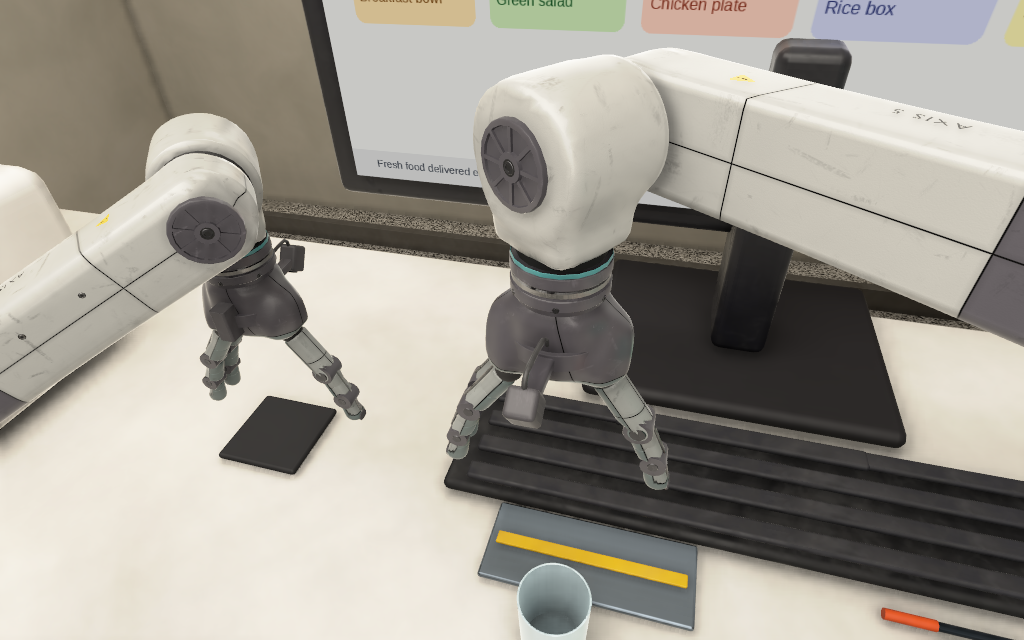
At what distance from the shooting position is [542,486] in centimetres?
73.6

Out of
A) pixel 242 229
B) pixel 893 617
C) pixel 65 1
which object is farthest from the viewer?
pixel 65 1

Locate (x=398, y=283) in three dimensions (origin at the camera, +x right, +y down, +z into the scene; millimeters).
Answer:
(-219, -70, 1149)

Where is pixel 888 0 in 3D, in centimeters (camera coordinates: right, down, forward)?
(40.7, -34.6, 64.4)

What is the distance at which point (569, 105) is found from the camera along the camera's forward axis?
257mm

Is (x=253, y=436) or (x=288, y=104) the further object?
(x=288, y=104)

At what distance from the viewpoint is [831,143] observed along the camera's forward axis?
24.3 centimetres

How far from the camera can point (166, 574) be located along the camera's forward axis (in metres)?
0.69

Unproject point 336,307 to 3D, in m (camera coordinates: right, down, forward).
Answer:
(-0.322, -0.023, 1.093)

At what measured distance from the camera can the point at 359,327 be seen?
1.04 metres

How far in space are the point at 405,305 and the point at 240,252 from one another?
69.2cm

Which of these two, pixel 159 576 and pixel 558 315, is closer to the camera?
pixel 558 315

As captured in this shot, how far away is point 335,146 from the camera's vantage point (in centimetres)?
96.9

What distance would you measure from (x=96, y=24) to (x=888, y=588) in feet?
10.74

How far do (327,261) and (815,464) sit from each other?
3.091 feet

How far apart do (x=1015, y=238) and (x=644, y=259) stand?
7.317 feet

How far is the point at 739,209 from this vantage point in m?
0.29

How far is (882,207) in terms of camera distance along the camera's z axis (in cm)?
23.9

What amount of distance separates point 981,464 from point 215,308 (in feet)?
3.05

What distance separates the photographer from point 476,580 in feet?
2.22

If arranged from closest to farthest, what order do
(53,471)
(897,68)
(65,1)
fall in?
(897,68)
(53,471)
(65,1)

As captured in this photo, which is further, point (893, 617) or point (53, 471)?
point (53, 471)

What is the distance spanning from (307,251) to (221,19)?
1940 millimetres
